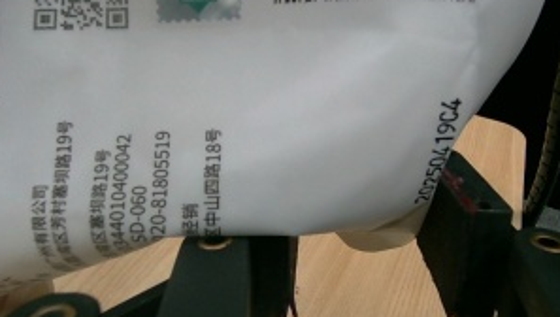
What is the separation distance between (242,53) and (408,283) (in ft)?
0.635

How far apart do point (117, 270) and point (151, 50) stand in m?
0.187

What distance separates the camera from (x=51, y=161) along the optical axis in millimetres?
63

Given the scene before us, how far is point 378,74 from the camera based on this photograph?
2.37 inches

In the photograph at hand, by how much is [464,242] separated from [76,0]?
0.243ft

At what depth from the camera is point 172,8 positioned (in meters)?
0.062

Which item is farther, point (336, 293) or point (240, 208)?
point (336, 293)

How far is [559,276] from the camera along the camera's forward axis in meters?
0.057

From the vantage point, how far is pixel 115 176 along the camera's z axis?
6.3 centimetres

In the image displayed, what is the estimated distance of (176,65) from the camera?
62 mm

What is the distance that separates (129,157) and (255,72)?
0.074ft

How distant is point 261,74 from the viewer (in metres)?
0.062

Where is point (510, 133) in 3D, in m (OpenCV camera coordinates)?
(0.212, -0.023, 0.359)

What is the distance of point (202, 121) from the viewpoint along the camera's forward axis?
62 mm

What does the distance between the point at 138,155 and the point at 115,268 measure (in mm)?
181

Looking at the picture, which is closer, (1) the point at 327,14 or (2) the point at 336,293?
(1) the point at 327,14

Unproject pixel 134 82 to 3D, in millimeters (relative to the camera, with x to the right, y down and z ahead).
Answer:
(-21, -11, 62)

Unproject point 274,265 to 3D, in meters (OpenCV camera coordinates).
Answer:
(-0.001, 0.019, 0.074)

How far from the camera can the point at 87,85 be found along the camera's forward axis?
0.063 metres

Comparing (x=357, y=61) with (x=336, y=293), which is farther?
(x=336, y=293)
